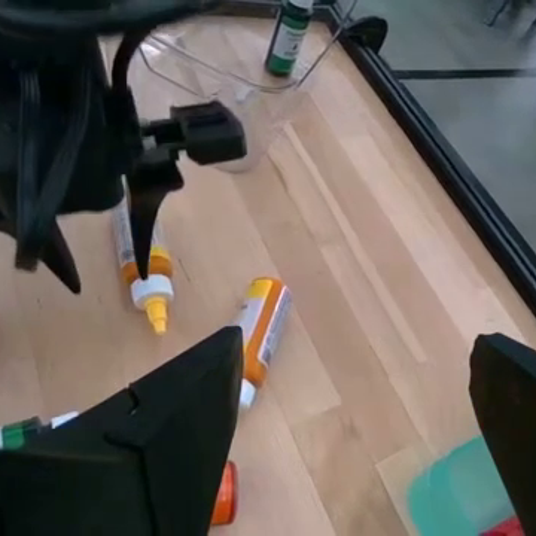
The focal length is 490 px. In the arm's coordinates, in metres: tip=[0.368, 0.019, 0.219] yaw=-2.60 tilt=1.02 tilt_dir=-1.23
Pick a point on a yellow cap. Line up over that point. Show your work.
Yellow cap: at (157, 305)
Where the gripper would land: (211, 516)
Gap right in the image ≈ -0.056 m
Gap up in the image ≈ 0.124 m
Image right, in the arm's axes = (cos(yaw), sin(yaw)) = (cos(-2.60), sin(-2.60)) = (-0.857, -0.516)
Image up, in the arm's axes = (-sin(yaw), cos(yaw)) = (0.516, -0.857)
Move = gap right * image right + gap up * image up = -0.056 * (-0.857, -0.516) + 0.124 * (0.516, -0.857) = (0.112, -0.077) m
Goal = tip + move = (0.368, 0.019) + (0.112, -0.077) = (0.480, -0.058) m
Length of the move = sqrt(0.112^2 + (-0.077)^2) = 0.136 m
Already lined up (within 0.02 m)? 0.136 >= 0.02, so no
